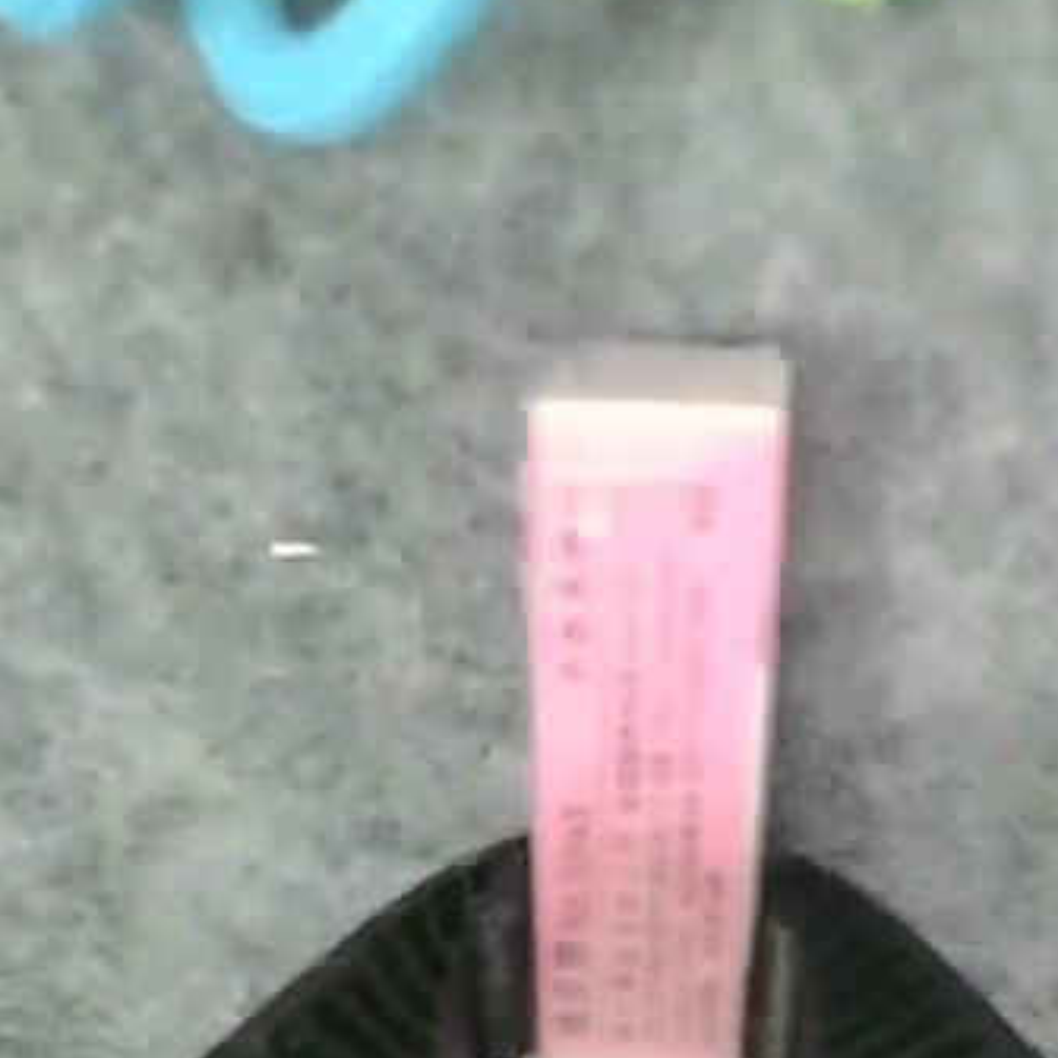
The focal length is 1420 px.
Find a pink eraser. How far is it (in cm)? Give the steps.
Pixel: (652, 759)
Endpoints: (533, 736), (770, 746)
Apparent size = √((770 - 533)² + (746 - 736)²) = 237 px
True size ≈ 1.7 cm
Depth = focal length · true size / apparent size = 1420 · 1.7 / 237 = 10.2 cm
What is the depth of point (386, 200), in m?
0.096
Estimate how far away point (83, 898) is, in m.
0.122
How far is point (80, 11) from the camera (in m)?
0.085
